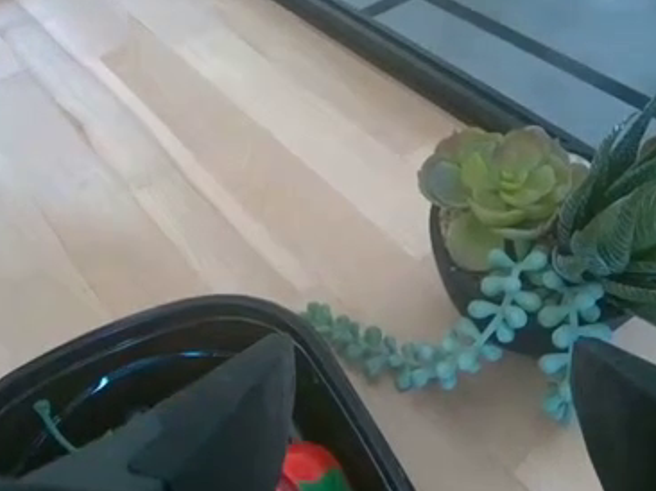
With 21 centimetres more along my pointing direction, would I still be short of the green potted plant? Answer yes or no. No
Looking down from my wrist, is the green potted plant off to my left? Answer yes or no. No
